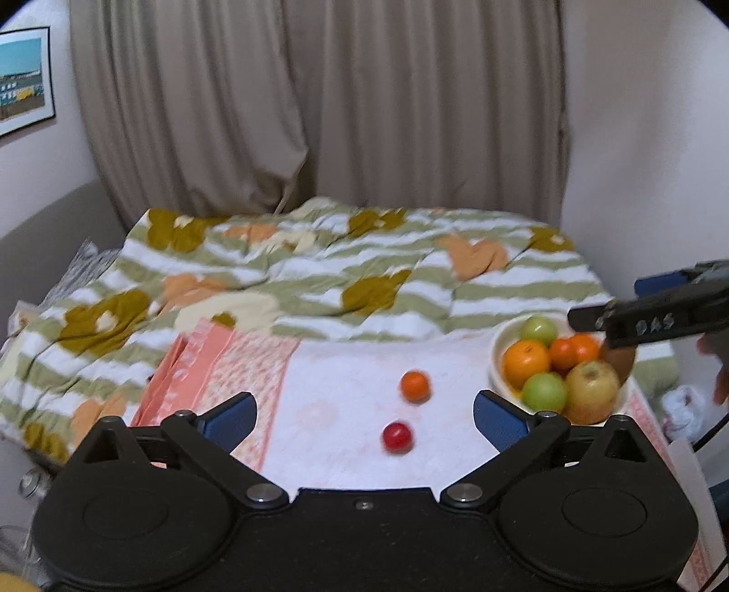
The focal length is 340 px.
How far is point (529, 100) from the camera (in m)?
1.10
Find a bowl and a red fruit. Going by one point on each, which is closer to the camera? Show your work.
Bowl: pixel (507, 331), depth ≈ 42.6 cm
Red fruit: pixel (396, 434), depth ≈ 32.9 cm
Compare the depths: 32.9 < 42.6
Closer to the camera: red fruit
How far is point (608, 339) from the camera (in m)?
0.15
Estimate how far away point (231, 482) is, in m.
0.06
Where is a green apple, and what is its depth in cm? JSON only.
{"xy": [545, 391], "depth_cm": 31.8}
